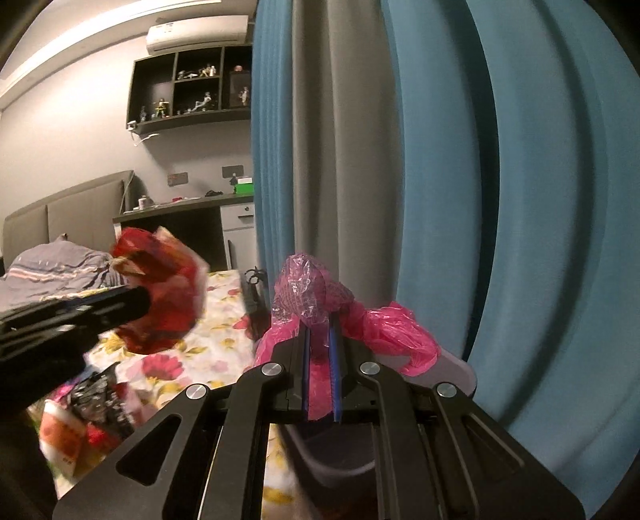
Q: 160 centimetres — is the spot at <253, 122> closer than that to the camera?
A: Yes
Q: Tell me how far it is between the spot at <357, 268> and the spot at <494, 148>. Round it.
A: 29 centimetres
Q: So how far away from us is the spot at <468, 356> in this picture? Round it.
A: 28 centimetres
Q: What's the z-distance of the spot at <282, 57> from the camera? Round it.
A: 46 centimetres
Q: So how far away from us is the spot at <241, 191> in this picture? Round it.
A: 165 centimetres
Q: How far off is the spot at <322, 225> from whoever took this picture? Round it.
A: 49 centimetres
